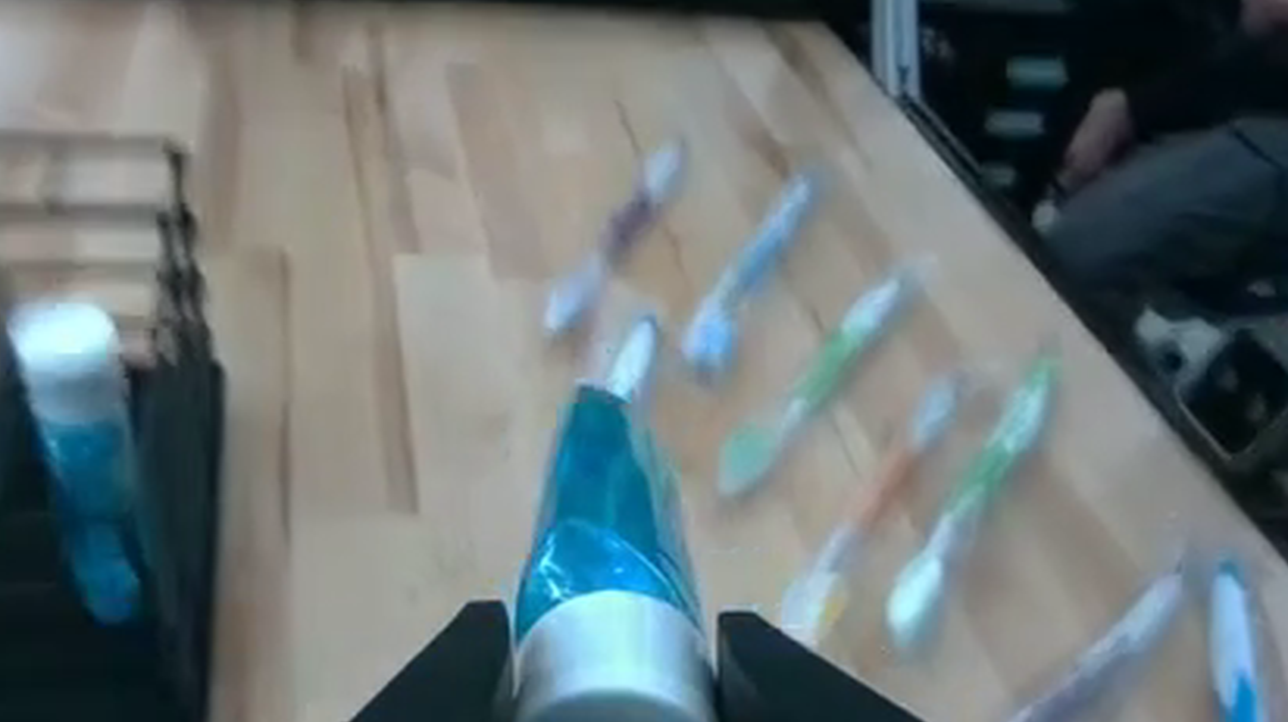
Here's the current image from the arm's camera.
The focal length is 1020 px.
How broad is the small blue bottle seen at (64, 329)? Give it in cm. Number only.
=> 2.0
Quick one: depth of the toothbrush seen at (573, 295)? Give it in cm. Number only.
=> 45.5
